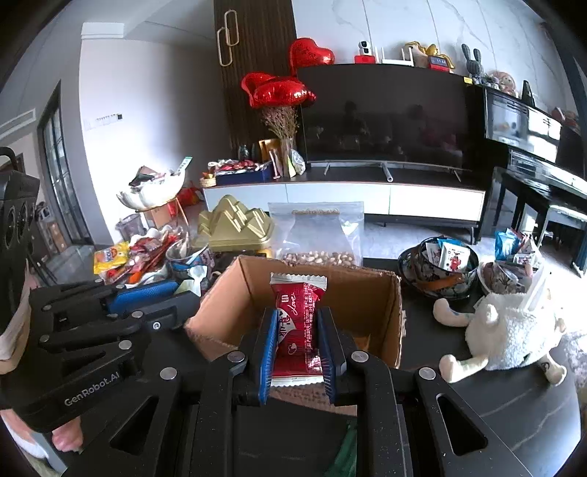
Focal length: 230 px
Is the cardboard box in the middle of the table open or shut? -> Open
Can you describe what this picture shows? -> A black robot gripper holds a red wrapped packet in front of an open cardboard box on a dark table crowded with snacks, bowls and a white plush toy, with a large TV and red balloons in the background.
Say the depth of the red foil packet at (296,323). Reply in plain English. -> Roughly 4.5 inches.
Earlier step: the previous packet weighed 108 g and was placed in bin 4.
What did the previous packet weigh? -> 108 g
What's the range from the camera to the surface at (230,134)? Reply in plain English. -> I'd estimate 64.4 inches.
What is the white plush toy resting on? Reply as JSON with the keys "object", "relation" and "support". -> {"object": "white plush toy", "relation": "on", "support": "black table"}
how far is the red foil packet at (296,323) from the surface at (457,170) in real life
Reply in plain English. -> Straight line: 68.6 inches.
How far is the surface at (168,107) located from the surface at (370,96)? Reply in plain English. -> Around 94.5 inches, point to point.
